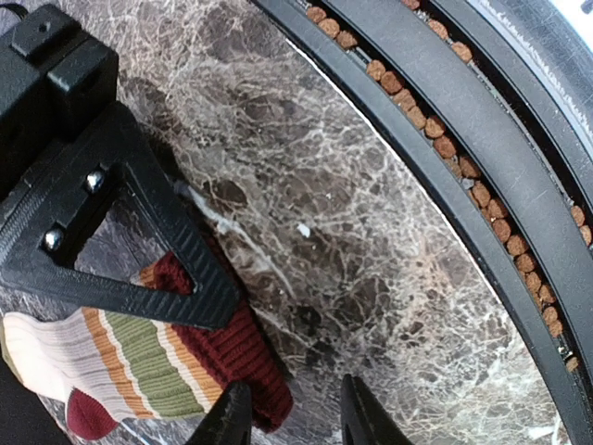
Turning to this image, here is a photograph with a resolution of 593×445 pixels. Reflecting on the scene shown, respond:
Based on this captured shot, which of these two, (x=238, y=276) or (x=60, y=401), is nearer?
(x=238, y=276)

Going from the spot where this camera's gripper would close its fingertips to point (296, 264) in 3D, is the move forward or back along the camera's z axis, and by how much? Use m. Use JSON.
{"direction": "forward", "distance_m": 0.023}

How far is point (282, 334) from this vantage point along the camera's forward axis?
0.12 meters

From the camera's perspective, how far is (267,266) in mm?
119

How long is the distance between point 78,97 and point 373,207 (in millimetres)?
94

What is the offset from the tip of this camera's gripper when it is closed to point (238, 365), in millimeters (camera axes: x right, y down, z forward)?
(-21, -3, 13)

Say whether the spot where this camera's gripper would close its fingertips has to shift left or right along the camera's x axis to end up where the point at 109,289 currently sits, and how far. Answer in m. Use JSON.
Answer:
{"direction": "left", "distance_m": 0.054}

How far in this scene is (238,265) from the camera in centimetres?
12.2

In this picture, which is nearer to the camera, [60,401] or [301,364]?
[301,364]

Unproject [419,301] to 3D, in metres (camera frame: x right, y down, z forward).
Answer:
(0.046, 0.027, 0.103)

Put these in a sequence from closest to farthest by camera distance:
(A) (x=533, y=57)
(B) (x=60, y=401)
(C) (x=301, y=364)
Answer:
1. (A) (x=533, y=57)
2. (C) (x=301, y=364)
3. (B) (x=60, y=401)

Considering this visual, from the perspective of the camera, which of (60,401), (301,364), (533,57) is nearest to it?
(533,57)

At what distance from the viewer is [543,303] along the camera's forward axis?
0.10m

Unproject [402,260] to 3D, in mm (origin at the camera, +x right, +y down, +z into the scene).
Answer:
(39, 13, 104)

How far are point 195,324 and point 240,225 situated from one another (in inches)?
1.60

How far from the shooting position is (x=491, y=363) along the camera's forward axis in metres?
0.10

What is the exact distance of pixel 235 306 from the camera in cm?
10.8

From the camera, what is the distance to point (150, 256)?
0.444 ft

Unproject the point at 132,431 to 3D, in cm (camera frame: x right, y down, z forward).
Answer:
(-10.7, 14.1, 16.6)

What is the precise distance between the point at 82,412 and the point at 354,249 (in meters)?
0.21

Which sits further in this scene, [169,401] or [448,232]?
[169,401]

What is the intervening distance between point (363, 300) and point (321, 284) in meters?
0.02

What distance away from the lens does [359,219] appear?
0.11m

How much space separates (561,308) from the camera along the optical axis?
91 mm

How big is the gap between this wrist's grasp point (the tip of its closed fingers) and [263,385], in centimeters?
2.1

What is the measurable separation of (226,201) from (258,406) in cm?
7.8

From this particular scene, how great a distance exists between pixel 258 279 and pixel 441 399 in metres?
0.09
